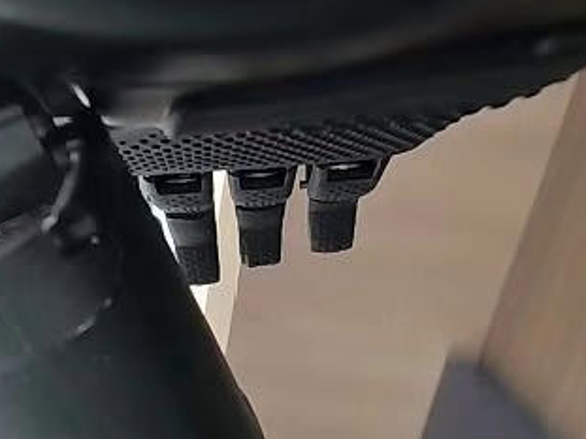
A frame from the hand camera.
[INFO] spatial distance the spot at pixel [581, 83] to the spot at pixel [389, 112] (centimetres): 62.3
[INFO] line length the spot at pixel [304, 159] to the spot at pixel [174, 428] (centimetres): 6.2
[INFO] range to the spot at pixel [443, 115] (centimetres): 7.7
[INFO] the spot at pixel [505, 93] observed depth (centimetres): 6.9
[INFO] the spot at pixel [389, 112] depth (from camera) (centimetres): 6.8
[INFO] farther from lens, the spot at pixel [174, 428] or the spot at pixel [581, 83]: spot at pixel [581, 83]
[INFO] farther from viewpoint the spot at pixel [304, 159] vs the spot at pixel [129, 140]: spot at pixel [304, 159]
